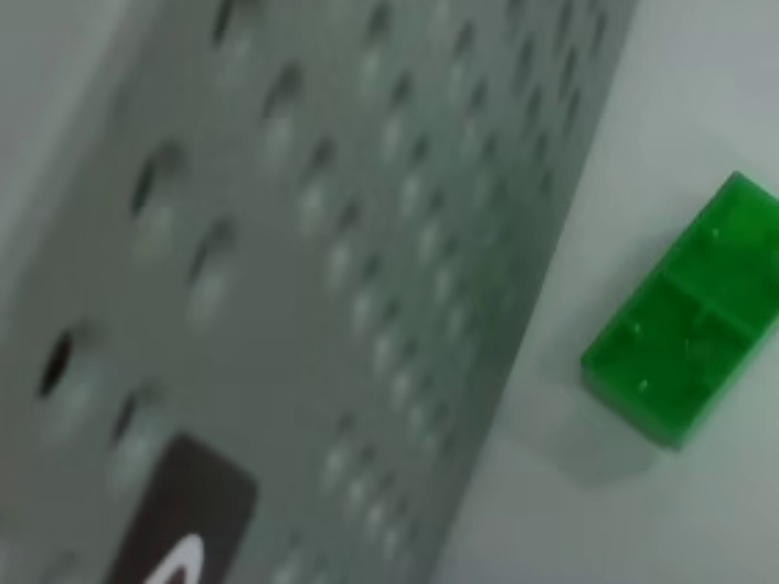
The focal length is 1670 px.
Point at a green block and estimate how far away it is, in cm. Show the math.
Position in the image: (664, 359)
Endpoints: (655, 269), (754, 348)
Size in pixels = sqrt((754 - 655)**2 + (348 - 269)**2) = 127 px
Real size ~ 1.5 cm
Depth = focal length * real size / size in pixels = 1670 * 1.5 / 127 = 19.7 cm
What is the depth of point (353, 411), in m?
0.135
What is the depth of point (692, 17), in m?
0.226
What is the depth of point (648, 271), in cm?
21.6
